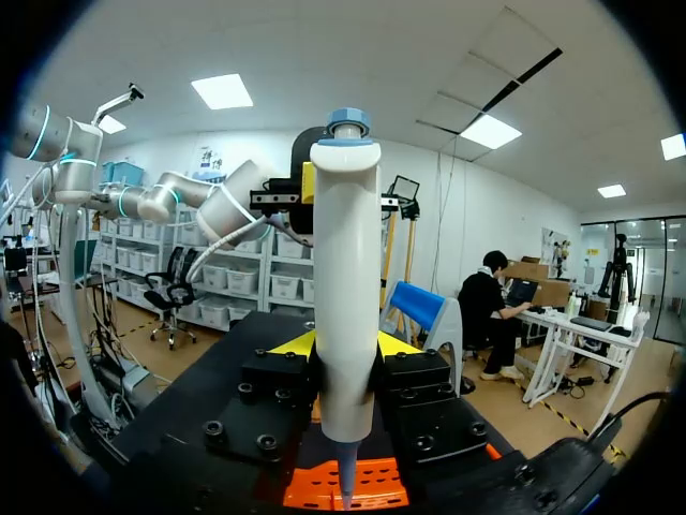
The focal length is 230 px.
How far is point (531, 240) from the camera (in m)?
3.040
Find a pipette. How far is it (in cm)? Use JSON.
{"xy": [347, 299], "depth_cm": 7.1}
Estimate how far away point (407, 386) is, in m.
0.065
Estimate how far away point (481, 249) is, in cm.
292.2
